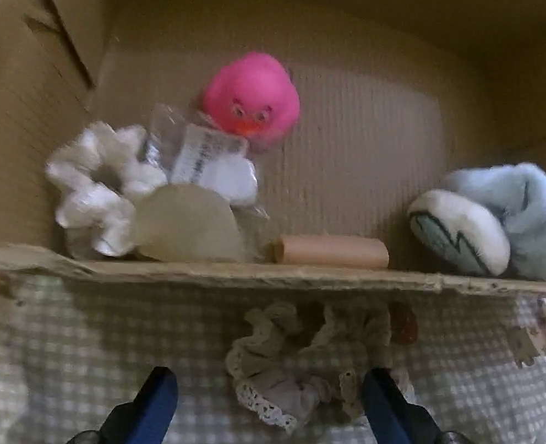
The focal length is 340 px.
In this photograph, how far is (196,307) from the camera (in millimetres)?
133

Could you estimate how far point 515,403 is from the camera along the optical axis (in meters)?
0.127

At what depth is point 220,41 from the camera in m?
0.175

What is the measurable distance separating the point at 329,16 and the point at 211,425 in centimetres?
23.8

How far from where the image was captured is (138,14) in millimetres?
168

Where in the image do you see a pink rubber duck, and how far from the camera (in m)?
[251, 99], 0.131 m

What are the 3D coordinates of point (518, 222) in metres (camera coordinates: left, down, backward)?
(-0.107, -0.005, -0.120)

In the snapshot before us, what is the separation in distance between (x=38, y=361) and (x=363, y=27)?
0.260m

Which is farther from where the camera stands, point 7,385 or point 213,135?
point 213,135

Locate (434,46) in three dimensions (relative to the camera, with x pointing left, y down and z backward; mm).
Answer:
(-119, -138, -212)

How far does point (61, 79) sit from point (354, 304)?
0.545 ft

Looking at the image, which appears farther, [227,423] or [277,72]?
[277,72]

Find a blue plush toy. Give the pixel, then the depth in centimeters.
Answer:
[504, 221], 12.6 centimeters

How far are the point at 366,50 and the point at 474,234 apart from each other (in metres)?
0.138

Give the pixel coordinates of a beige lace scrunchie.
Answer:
[301, 363]

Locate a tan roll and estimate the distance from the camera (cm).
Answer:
(328, 250), 14.7 cm

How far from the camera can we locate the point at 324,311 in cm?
13.6

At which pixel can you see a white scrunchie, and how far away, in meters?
(98, 187), 0.116 meters

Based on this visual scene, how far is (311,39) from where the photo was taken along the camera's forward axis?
0.616 ft

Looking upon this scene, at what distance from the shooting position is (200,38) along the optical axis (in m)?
0.173

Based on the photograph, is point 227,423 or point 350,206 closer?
point 227,423

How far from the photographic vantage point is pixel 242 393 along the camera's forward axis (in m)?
0.117
